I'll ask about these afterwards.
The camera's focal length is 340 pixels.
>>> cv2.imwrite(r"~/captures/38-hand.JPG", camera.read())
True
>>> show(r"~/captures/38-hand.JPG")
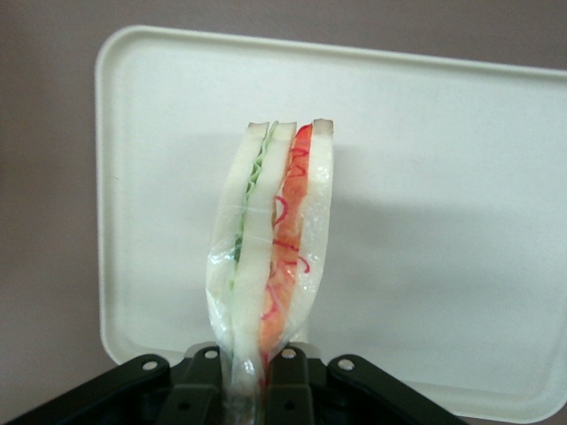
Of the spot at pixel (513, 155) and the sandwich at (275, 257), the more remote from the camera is the spot at pixel (513, 155).
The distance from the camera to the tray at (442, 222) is 25.1 centimeters.
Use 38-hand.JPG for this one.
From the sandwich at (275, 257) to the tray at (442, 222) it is 17.6 centimeters.
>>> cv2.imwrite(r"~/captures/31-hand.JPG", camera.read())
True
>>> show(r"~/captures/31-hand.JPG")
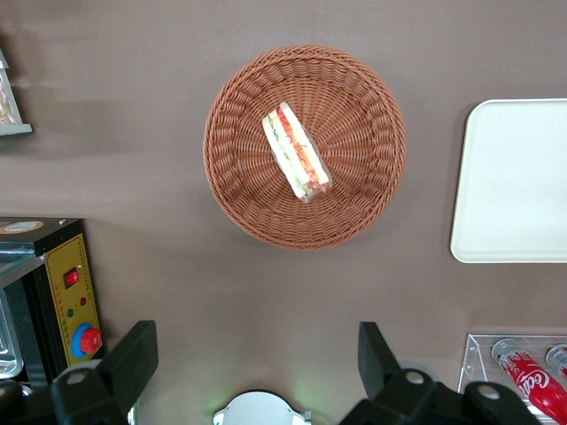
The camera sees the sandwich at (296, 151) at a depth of 45.9 centimeters.
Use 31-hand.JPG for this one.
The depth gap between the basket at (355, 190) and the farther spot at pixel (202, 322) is 10.0 centimeters.
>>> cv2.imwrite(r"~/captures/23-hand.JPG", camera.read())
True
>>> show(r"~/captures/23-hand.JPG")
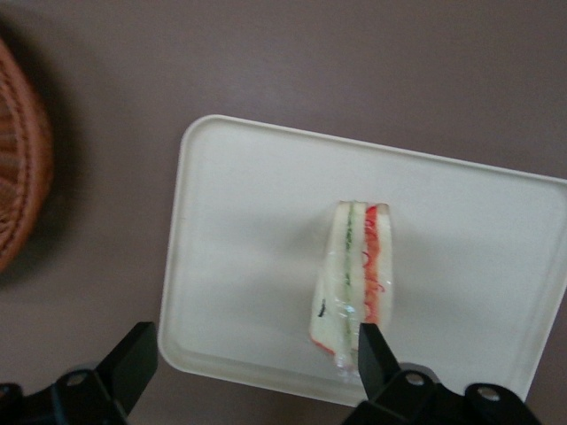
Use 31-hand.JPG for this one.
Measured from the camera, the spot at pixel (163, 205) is 58.4 centimeters away.
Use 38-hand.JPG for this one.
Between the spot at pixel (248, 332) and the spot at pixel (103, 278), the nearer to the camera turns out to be the spot at pixel (248, 332).
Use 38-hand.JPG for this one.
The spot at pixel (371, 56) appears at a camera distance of 22.7 centimeters.
